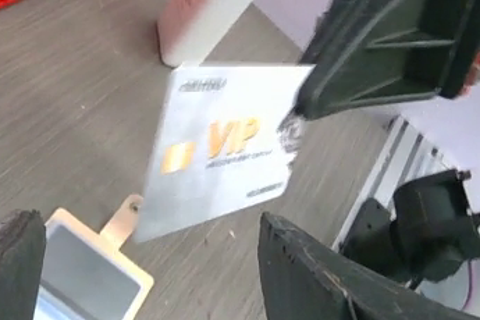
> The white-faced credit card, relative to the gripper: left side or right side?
right
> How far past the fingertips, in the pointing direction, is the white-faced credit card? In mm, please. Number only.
33
